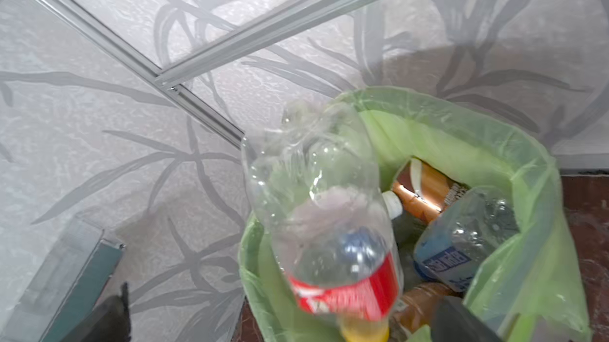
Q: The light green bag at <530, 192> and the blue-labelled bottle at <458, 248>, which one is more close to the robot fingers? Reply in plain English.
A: Should be the light green bag.
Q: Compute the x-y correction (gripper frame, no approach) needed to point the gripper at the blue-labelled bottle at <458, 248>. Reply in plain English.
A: Go 17.4 cm to the right and 15.1 cm down.
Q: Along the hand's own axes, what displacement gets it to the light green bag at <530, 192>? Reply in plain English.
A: The hand-frame displacement from the fingertips to the light green bag at <530, 192> is 16.9 cm to the right, 4.8 cm down and 11.0 cm forward.
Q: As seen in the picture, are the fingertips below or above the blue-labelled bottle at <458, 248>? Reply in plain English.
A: In the picture, the fingertips are below the blue-labelled bottle at <458, 248>.
